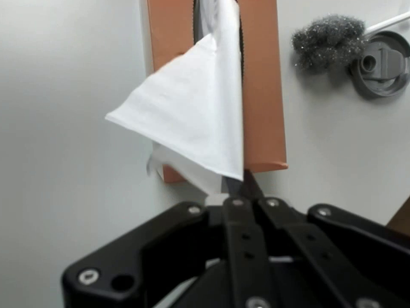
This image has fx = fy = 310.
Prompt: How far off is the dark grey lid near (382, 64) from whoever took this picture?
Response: 434 millimeters

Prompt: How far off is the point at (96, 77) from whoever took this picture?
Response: 369 millimeters

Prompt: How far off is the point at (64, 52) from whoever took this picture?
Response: 359 millimeters

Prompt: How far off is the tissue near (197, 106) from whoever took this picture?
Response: 178 millimeters

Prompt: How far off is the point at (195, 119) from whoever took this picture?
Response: 175 millimeters

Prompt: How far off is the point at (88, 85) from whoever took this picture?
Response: 367 millimeters

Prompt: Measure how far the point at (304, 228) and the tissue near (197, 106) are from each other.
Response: 96 millimeters

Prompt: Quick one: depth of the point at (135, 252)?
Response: 94 millimeters

